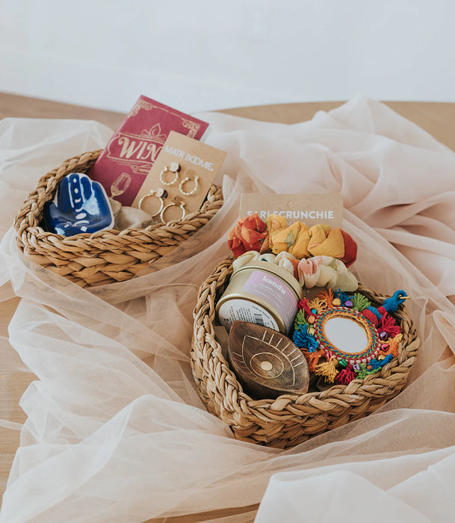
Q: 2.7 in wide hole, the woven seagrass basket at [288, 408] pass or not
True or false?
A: False.
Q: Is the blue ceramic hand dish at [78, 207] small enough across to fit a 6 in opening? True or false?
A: True.
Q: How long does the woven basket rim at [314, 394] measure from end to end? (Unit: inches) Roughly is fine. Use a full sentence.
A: The actual length of the woven basket rim at [314, 394] is close to 7 in.
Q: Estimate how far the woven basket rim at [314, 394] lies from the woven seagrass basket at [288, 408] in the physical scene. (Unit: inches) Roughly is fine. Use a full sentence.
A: The segment joining the woven seagrass basket at [288, 408] and the woven basket rim at [314, 394] has a length of 1 in.
